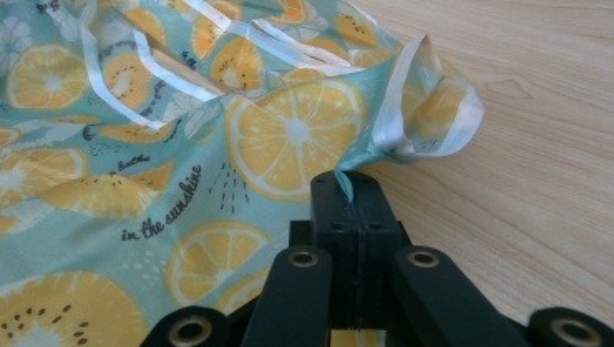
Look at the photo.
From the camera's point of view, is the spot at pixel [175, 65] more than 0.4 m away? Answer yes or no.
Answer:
No.
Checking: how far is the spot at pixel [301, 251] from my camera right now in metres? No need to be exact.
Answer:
Maybe 0.07 m.
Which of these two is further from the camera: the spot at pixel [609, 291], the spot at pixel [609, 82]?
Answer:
The spot at pixel [609, 82], it's more distant.
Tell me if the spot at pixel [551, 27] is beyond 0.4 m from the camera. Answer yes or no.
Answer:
No.
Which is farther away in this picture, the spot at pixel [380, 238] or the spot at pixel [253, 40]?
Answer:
The spot at pixel [253, 40] is further away.
